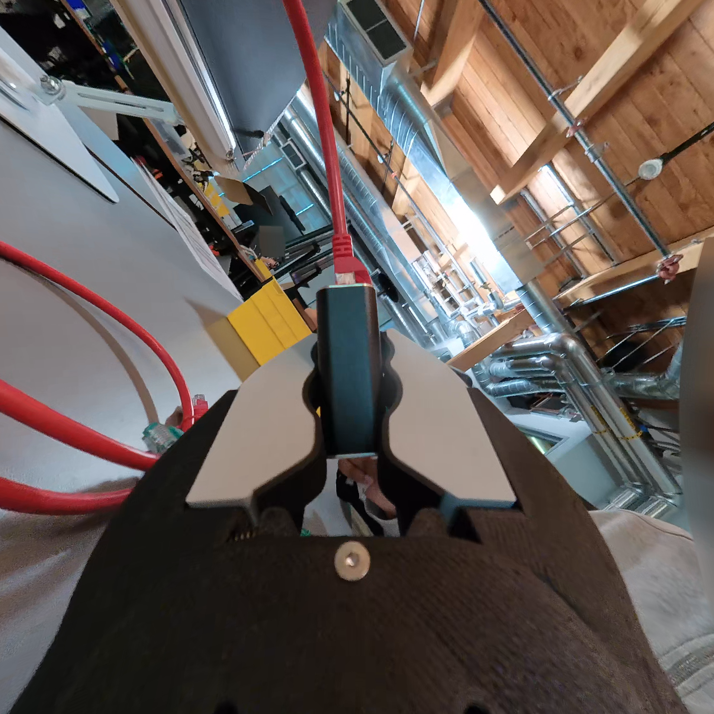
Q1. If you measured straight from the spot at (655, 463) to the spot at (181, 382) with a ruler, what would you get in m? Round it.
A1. 3.5

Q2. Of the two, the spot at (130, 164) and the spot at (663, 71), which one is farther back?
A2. spot at (663, 71)

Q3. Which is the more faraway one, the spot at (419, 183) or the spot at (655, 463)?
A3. spot at (419, 183)

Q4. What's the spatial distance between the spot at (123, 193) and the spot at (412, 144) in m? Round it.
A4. 3.1

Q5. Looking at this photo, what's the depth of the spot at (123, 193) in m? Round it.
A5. 0.4

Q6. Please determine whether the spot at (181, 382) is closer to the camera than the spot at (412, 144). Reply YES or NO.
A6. YES

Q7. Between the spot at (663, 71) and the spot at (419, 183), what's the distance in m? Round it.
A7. 3.0

